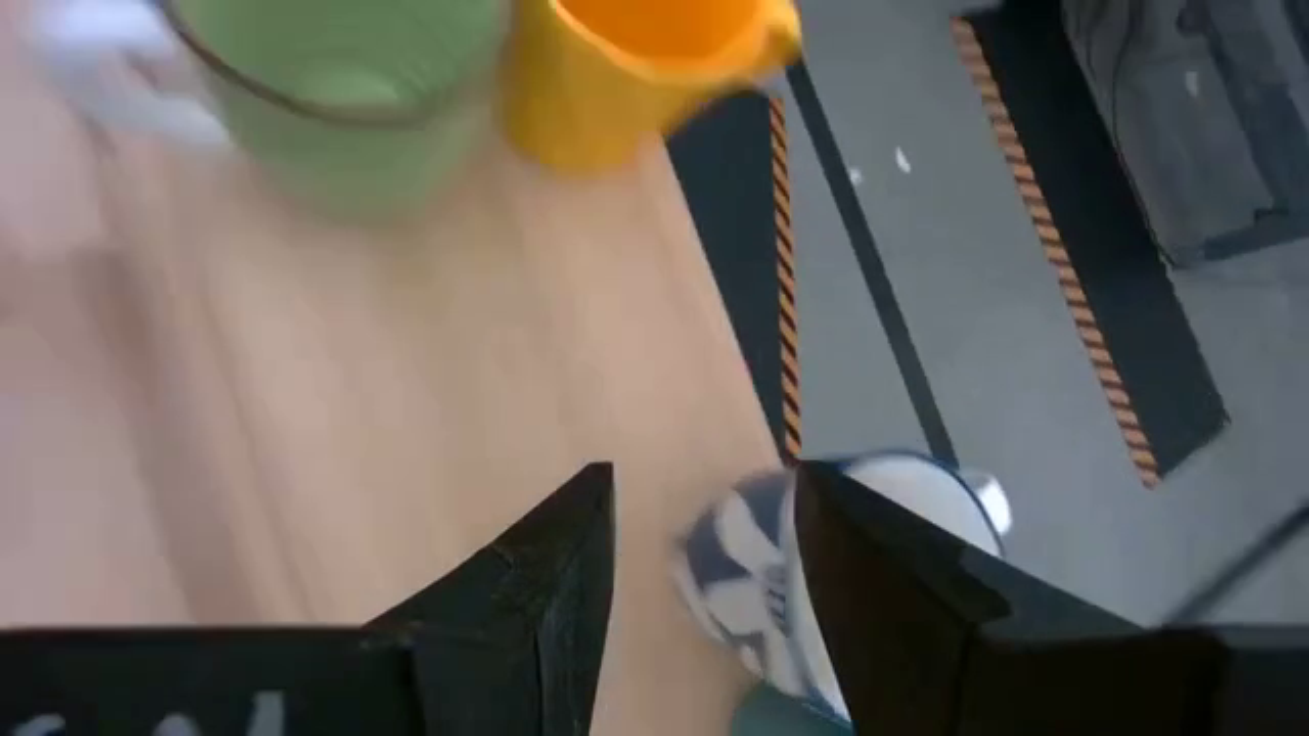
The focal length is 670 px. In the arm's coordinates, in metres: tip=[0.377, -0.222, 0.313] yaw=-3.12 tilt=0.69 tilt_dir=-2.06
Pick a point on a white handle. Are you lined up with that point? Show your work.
White handle: pixel (84, 31)
Where the gripper would land if lowered vertically: (517, 508)
Error right in the image ~ -0.129 m
Error up in the image ~ 0.112 m
Image right, in the arm's axes = (cos(yaw), sin(yaw)) = (cos(-3.12), sin(-3.12)) = (-1.000, -0.022)
Image up, in the arm's axes = (-sin(yaw), cos(yaw)) = (0.022, -1.000)
Move = error right * image right + error up * image up = -0.129 * (-1.000, -0.022) + 0.112 * (0.022, -1.000) = (0.131, -0.109) m
New position = tip + move = (0.377, -0.222) + (0.131, -0.109) = (0.508, -0.331) m
Distance to move = sqrt(0.131**2 + (-0.109)**2) = 0.170 m
Lined up (within 0.02 m)? 0.170 >= 0.02, so no
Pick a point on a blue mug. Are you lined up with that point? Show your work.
Blue mug: pixel (739, 573)
Where the gripper would land if lowered vertically: (517, 508)
Error right in the image ~ 0.056 m
Error up in the image ~ -0.021 m
Image right, in the arm's axes = (cos(yaw), sin(yaw)) = (cos(-3.12), sin(-3.12)) = (-1.000, -0.022)
Image up, in the arm's axes = (-sin(yaw), cos(yaw)) = (0.022, -1.000)
Move = error right * image right + error up * image up = 0.056 * (-1.000, -0.022) + (-0.021) * (0.022, -1.000) = (-0.056, 0.020) m
New position = tip + move = (0.377, -0.222) + (-0.056, 0.020) = (0.321, -0.202) m
Distance to move = sqrt((-0.056)**2 + 0.020**2) = 0.059 m
Lined up (within 0.02 m)? 0.059 >= 0.02, so no
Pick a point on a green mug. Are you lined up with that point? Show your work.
Green mug: pixel (348, 80)
Where the gripper would land if lowered vertically: (517, 508)
Error right in the image ~ -0.067 m
Error up in the image ~ 0.101 m
Image right, in the arm's axes = (cos(yaw), sin(yaw)) = (cos(-3.12), sin(-3.12)) = (-1.000, -0.022)
Image up, in the arm's axes = (-sin(yaw), cos(yaw)) = (0.022, -1.000)
Move = error right * image right + error up * image up = -0.067 * (-1.000, -0.022) + 0.101 * (0.022, -1.000) = (0.069, -0.100) m
New position = tip + move = (0.377, -0.222) + (0.069, -0.100) = (0.446, -0.322) m
Distance to move = sqrt(0.069**2 + (-0.100)**2) = 0.121 m
Lined up (within 0.02 m)? 0.121 >= 0.02, so no
